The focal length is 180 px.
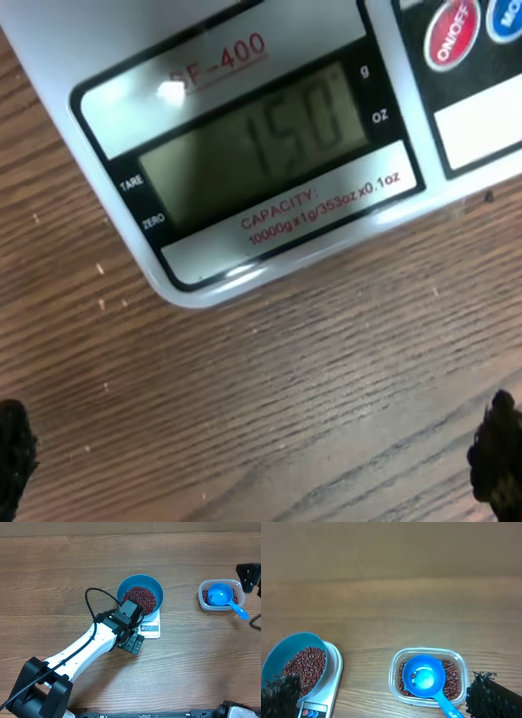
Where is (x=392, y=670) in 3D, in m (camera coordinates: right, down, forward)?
(0.002, 0.112, 0.388)

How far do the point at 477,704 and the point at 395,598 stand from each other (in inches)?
19.50

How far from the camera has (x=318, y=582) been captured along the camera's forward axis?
672mm

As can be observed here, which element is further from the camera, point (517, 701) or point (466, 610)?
point (466, 610)

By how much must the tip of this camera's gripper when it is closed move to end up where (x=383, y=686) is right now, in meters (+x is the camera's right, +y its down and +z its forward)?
(-0.017, 0.133, 0.347)

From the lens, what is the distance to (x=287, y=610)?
62.5 cm

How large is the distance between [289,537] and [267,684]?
41.7 cm

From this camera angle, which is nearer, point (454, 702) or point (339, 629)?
point (454, 702)

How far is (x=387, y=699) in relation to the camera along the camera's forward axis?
426 millimetres

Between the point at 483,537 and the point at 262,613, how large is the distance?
2.515 ft

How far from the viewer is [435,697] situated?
341 millimetres

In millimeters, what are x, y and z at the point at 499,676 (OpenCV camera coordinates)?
(250, 131, 412)

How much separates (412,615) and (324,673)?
28.6 cm

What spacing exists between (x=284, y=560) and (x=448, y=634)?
0.603 metres

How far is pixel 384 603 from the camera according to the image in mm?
568

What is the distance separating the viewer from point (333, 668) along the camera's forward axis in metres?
0.444

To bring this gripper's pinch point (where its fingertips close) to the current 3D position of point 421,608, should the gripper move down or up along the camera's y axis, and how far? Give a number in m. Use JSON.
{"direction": "up", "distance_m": 0.070}

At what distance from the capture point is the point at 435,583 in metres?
0.575

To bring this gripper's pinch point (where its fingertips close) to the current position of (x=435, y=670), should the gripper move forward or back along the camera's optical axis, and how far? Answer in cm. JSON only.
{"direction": "forward", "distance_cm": 29.7}

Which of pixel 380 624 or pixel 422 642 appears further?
pixel 380 624

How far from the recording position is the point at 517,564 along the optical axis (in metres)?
0.524

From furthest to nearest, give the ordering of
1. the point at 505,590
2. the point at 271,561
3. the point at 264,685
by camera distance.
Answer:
the point at 271,561 → the point at 505,590 → the point at 264,685

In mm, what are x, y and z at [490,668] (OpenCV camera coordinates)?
(235, 116, 423)

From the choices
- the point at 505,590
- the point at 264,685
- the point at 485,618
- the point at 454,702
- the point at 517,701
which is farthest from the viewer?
the point at 505,590

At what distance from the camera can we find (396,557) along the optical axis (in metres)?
0.545

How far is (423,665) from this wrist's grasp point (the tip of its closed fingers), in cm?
33.6

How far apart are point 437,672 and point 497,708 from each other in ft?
1.061
